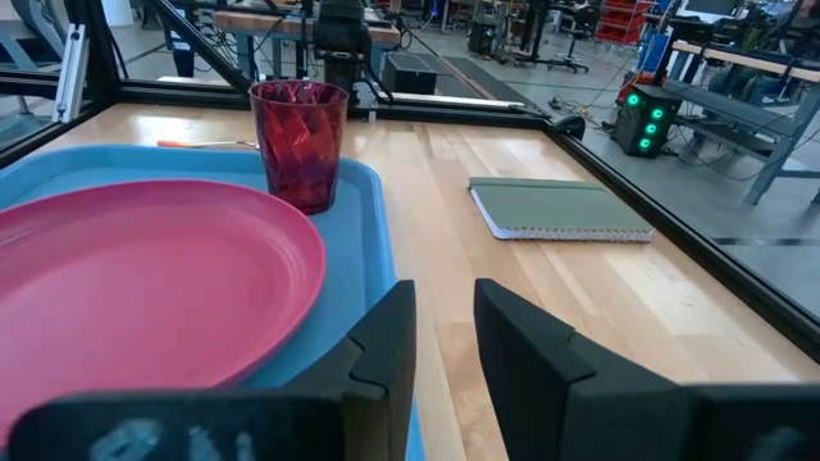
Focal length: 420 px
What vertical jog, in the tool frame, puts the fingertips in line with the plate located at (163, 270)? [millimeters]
Down: 81 millimeters
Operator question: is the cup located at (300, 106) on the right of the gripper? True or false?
False
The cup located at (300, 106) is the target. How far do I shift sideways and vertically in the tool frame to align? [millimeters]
Left: 103 millimeters, up: 31 millimeters
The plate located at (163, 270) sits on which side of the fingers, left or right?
Left
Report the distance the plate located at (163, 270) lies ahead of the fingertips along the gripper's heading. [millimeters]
~184 millimeters
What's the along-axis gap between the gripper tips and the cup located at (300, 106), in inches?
~11 inches
